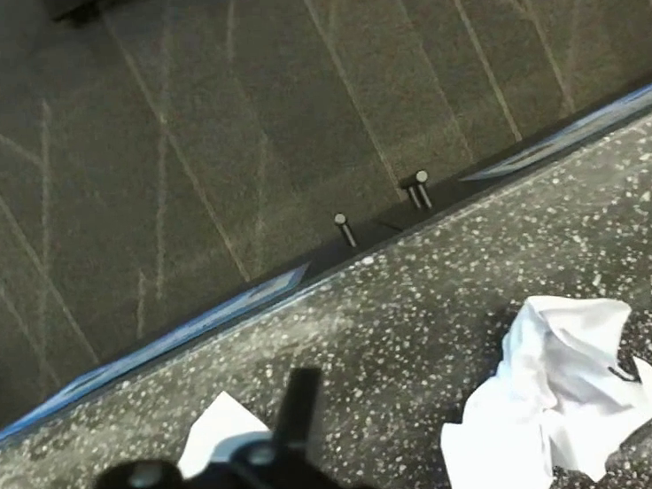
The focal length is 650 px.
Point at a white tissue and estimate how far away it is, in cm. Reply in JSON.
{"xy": [552, 415], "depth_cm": 27.5}
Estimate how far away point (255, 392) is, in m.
0.305
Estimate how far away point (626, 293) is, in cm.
30.9
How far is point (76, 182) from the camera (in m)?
1.113
